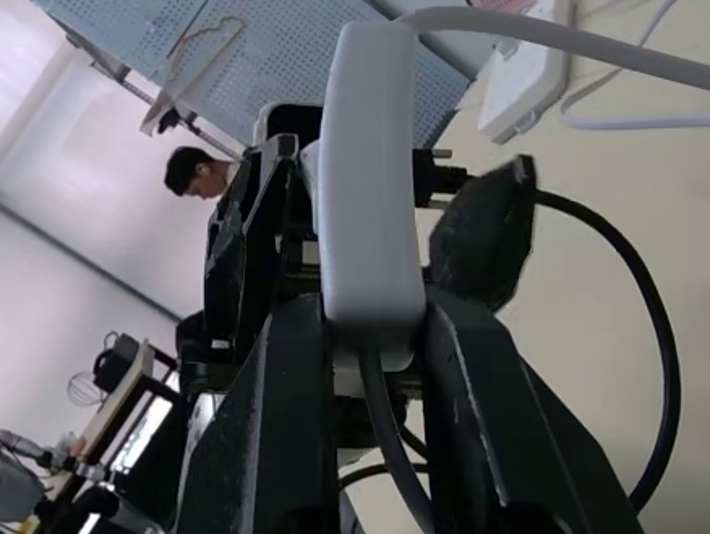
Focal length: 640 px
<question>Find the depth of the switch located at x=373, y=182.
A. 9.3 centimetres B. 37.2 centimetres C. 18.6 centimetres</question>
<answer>A</answer>
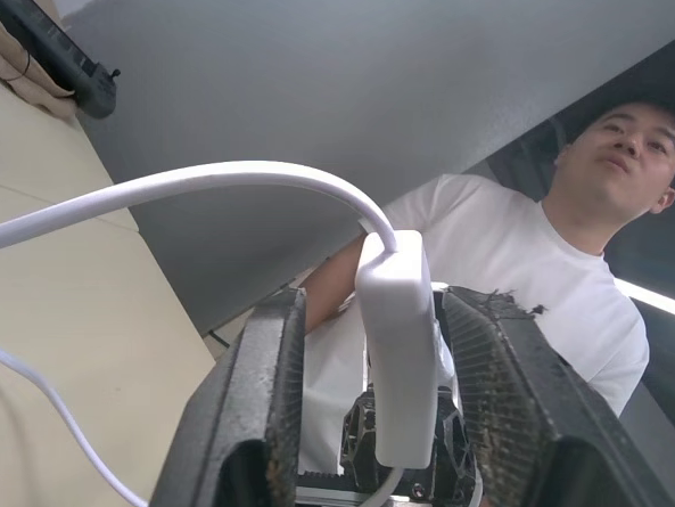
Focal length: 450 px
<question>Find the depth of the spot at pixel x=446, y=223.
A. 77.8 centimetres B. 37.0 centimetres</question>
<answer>A</answer>
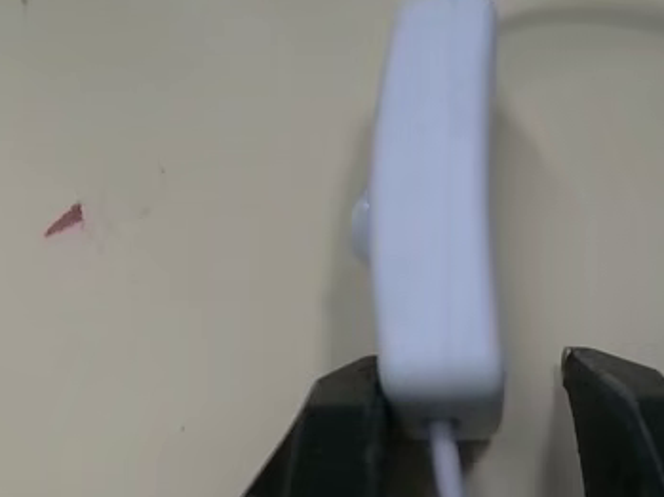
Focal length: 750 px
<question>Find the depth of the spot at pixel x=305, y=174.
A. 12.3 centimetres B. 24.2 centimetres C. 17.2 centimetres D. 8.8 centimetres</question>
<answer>A</answer>
